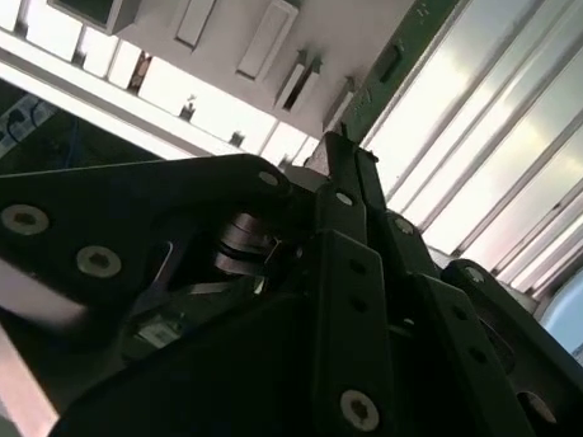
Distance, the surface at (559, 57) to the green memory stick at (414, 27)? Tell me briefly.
Best guess: 208 mm.
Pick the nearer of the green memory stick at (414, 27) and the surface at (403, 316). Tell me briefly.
It's the surface at (403, 316).
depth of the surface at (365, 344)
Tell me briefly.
Around 78 mm.
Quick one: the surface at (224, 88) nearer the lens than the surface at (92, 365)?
no
